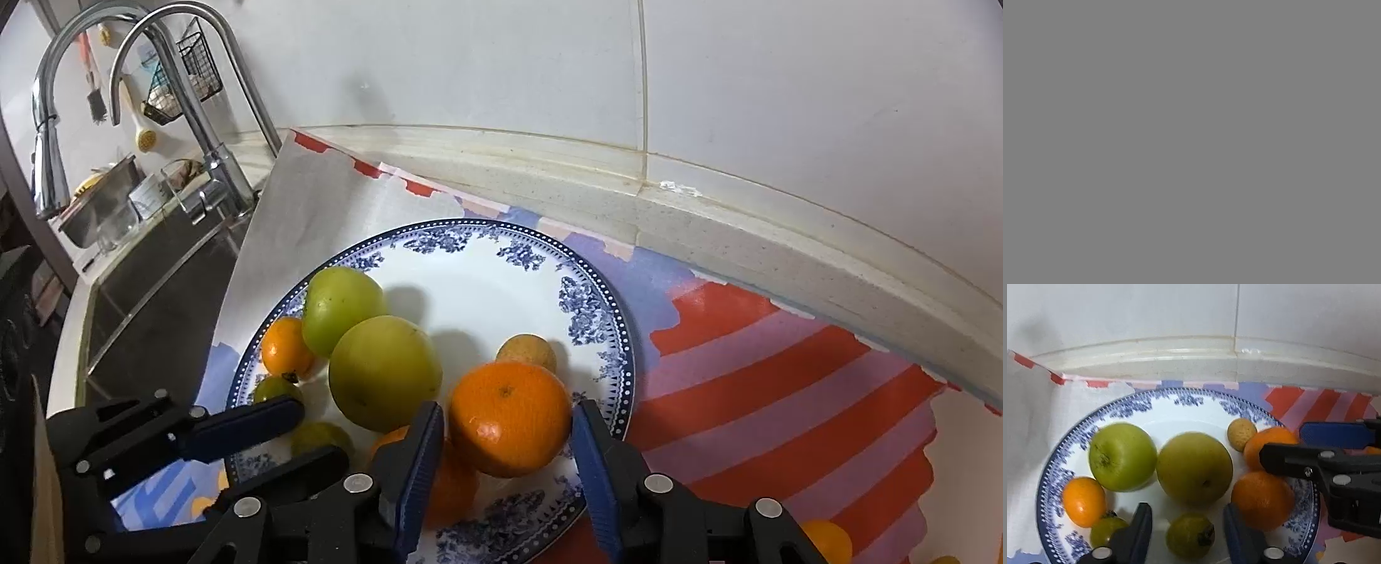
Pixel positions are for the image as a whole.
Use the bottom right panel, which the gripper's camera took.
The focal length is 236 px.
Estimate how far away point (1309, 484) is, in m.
0.164
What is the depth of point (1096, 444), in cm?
15.1
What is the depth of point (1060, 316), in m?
0.207
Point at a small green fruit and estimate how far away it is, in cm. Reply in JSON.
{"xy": [1191, 536], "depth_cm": 12.1}
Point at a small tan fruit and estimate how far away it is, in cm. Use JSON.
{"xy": [1241, 434], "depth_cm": 18.8}
